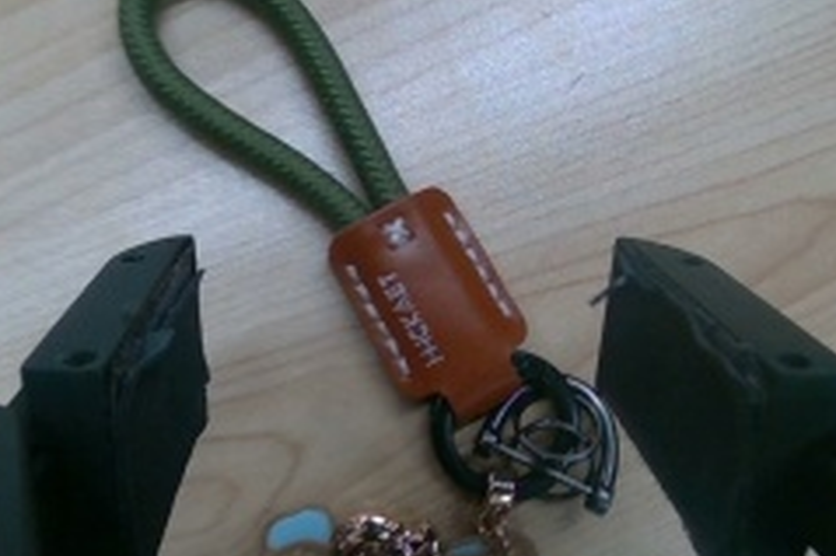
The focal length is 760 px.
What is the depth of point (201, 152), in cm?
14.5
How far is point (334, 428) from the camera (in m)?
0.141
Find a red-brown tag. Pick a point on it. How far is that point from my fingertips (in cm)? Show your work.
Where the fingertips would meet: at (424, 318), depth ≈ 11.2 cm
Red-brown tag: at (411, 264), depth ≈ 13.4 cm
Ahead = object depth - fingertip depth = 13.4 - 11.2 = 2.2 cm
Right of the fingertips ≈ 0.0 cm
Down from the fingertips ≈ -0.9 cm
Straight-line distance = √(ahead² + right² + down²) = √(2.2² + 0.0² + (-0.9)²) = 2.4 cm
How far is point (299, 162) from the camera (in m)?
0.140
